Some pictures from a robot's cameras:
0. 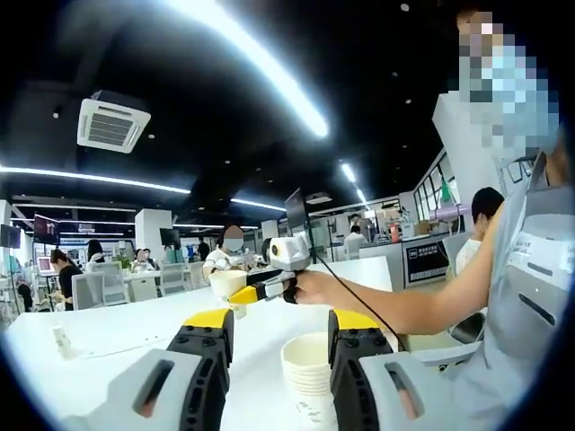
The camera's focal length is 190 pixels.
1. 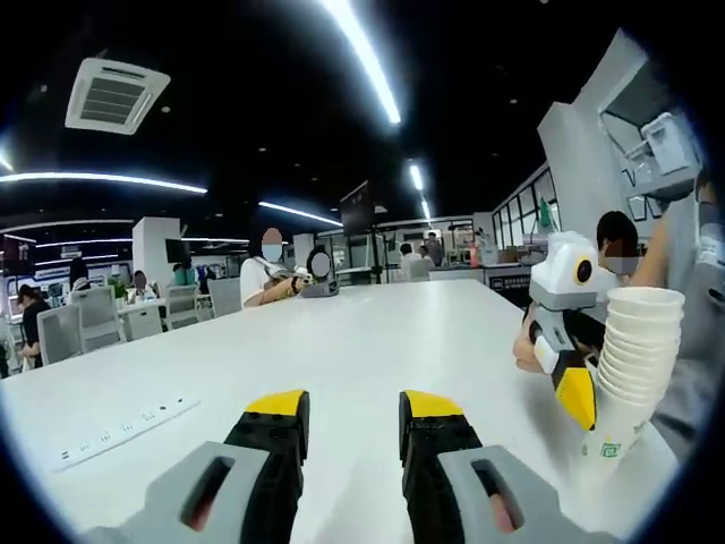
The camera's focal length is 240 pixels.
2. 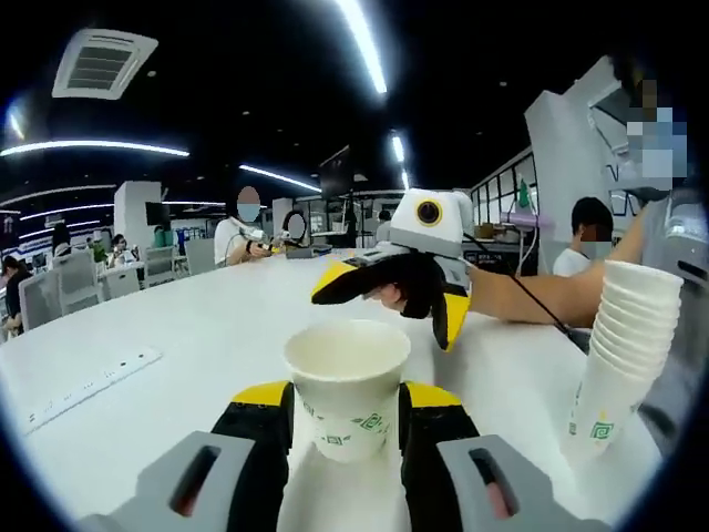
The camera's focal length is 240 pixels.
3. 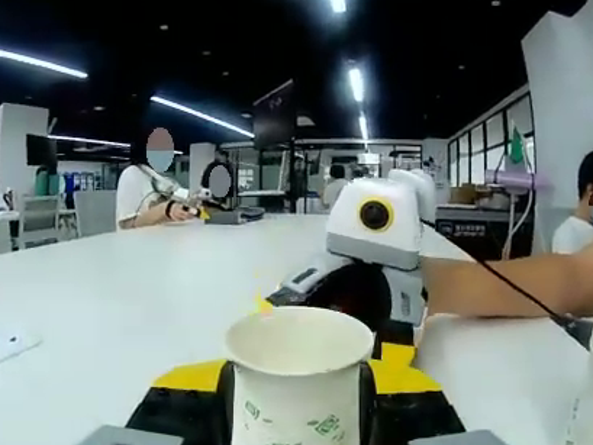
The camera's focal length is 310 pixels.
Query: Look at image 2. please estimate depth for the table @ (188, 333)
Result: It's roughly 0.32 meters from the lens.
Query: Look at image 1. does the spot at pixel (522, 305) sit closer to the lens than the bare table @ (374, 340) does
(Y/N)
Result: N
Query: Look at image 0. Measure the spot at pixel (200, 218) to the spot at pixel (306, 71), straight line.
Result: About 5.32 meters.
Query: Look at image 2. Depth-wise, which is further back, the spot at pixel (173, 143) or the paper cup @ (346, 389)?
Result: It would be the spot at pixel (173, 143).
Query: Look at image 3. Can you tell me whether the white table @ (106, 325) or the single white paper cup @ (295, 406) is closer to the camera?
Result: the single white paper cup
